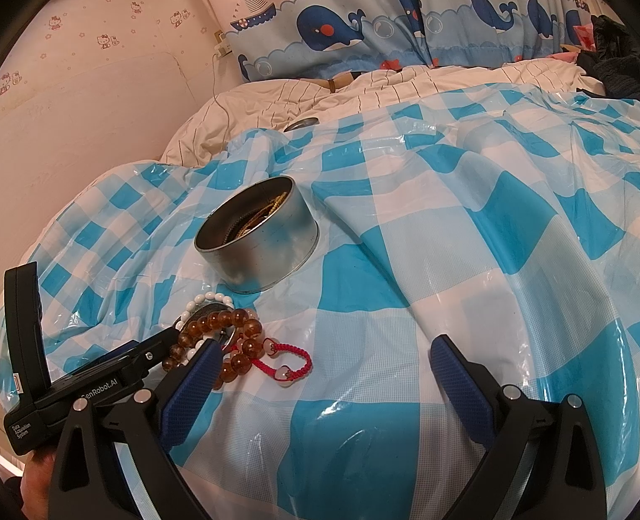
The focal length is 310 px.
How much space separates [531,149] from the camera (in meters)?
0.123

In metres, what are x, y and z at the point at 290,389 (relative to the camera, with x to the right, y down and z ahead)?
(-0.012, 0.051, 0.094)

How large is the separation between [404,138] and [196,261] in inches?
8.87

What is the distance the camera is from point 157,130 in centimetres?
64.0

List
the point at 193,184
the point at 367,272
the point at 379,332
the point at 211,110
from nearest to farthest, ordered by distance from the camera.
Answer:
the point at 379,332 < the point at 367,272 < the point at 193,184 < the point at 211,110

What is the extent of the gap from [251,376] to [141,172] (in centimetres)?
42.5

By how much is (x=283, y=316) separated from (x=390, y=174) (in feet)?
0.417

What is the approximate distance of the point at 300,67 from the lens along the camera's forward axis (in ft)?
2.119

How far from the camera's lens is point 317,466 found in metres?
0.067

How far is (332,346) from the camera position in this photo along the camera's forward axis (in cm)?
10.2

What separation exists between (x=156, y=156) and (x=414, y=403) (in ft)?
2.855

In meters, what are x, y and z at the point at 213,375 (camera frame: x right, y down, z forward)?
(-0.038, 0.040, 0.080)

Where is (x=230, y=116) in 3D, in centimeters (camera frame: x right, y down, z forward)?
(-24.1, -38.7, 59.0)

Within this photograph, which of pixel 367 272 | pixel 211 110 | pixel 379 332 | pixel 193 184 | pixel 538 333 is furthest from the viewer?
pixel 211 110

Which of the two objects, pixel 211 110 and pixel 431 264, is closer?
pixel 431 264

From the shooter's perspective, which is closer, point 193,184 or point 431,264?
point 431,264

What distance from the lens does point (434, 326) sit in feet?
0.297

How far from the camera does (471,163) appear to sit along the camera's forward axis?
0.127 m

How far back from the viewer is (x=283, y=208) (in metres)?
0.139

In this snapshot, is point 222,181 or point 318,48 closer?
point 222,181

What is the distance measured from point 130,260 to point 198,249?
6.42 inches

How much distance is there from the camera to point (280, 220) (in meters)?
0.139

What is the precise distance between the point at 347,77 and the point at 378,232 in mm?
718
